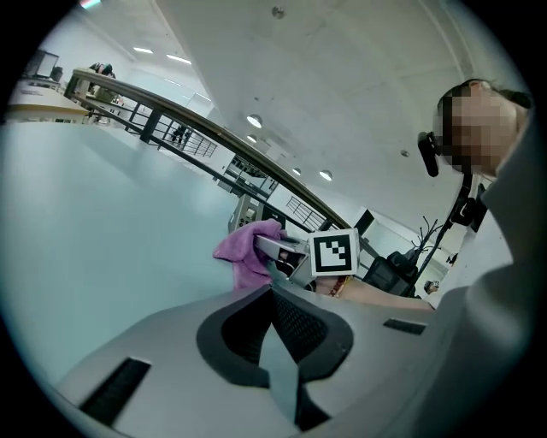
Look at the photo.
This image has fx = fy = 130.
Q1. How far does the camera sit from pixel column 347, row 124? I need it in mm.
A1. 2627

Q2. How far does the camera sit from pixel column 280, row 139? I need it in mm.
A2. 5192

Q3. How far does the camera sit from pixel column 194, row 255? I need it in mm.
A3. 202

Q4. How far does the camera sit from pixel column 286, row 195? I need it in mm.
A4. 6968

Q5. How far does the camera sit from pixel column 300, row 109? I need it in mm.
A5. 3074

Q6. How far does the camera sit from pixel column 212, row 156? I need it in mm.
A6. 6241

